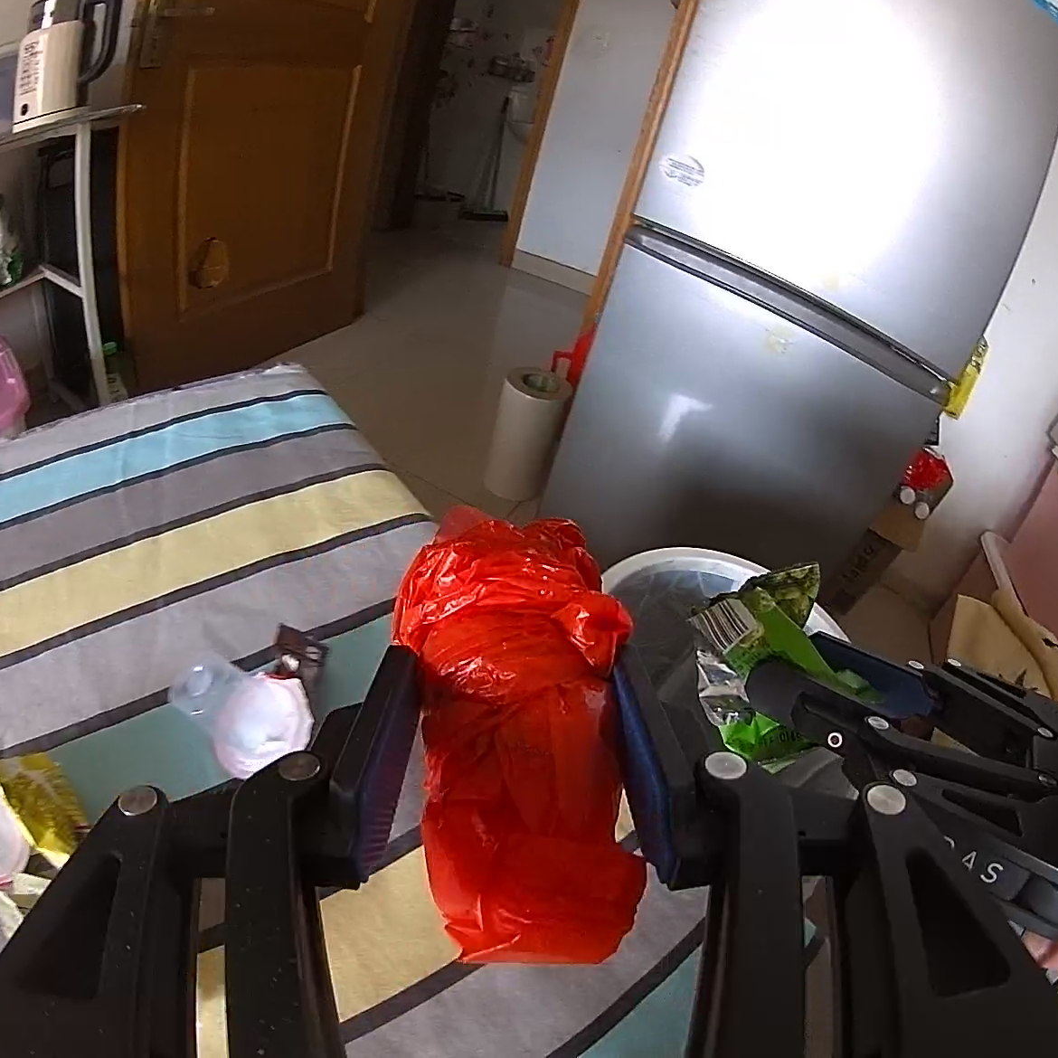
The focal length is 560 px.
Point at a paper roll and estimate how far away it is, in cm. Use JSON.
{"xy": [533, 394], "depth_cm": 100.9}
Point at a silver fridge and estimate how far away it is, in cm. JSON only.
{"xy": [860, 125], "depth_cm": 42.8}
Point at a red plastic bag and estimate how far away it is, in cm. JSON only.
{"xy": [508, 618], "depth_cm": 11.4}
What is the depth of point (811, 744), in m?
0.148
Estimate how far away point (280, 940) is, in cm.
4.3
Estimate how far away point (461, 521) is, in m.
0.144
